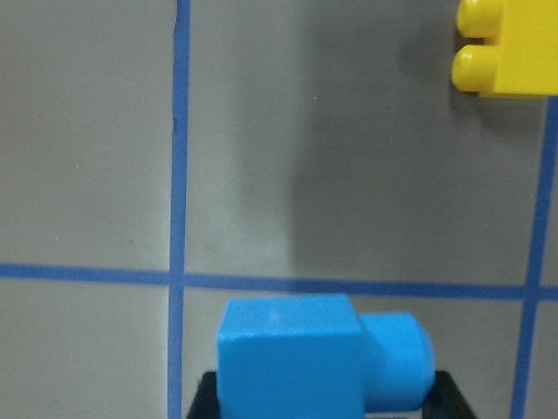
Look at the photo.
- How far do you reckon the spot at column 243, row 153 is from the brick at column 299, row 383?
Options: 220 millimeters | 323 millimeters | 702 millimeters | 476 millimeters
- 220 millimeters
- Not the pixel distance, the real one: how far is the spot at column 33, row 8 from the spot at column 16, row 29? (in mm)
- 17 millimeters
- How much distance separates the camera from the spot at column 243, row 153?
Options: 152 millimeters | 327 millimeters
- 327 millimeters
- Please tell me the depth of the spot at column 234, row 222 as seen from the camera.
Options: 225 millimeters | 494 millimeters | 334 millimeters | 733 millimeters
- 334 millimeters
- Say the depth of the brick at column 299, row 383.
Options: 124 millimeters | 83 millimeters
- 124 millimeters
